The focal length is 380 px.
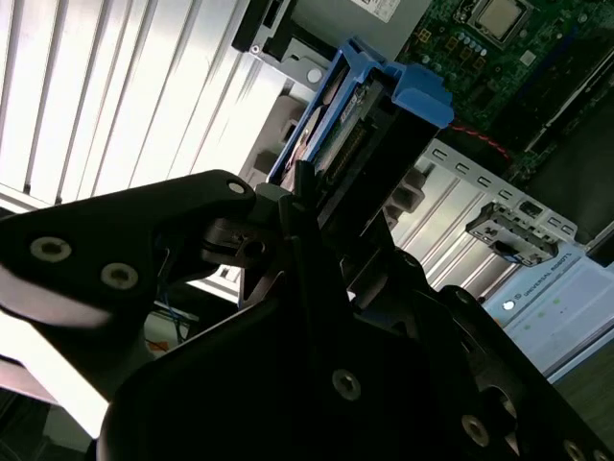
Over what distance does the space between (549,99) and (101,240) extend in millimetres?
413

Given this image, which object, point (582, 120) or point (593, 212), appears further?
point (582, 120)

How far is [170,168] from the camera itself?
473 mm

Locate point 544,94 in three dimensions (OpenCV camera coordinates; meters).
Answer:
(0.233, -0.131, 0.367)

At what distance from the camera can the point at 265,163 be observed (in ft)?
1.463

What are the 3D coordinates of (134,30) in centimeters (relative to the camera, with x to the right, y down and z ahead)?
(-17.9, -20.7, 39.4)

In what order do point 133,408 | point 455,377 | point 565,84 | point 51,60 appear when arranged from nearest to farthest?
point 133,408 → point 455,377 → point 565,84 → point 51,60

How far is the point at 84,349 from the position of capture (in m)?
0.067

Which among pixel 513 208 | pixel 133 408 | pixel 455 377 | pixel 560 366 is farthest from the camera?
pixel 560 366

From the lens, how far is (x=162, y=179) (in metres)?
0.480

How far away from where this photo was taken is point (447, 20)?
369 millimetres

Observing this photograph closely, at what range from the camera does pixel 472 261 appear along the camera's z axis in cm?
54.0

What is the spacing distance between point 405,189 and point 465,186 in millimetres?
89

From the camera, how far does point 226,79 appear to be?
418mm

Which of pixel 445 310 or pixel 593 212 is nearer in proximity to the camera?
pixel 445 310

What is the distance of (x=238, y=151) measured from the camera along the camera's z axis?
460mm

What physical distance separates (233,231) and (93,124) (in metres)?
0.428

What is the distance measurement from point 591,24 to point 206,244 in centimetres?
45.7

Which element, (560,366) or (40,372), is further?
(560,366)

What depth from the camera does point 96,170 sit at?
476mm

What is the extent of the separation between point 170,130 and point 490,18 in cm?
36.1

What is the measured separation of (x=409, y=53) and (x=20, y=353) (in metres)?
0.405

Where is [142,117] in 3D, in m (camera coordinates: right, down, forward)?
(-0.191, -0.129, 0.441)
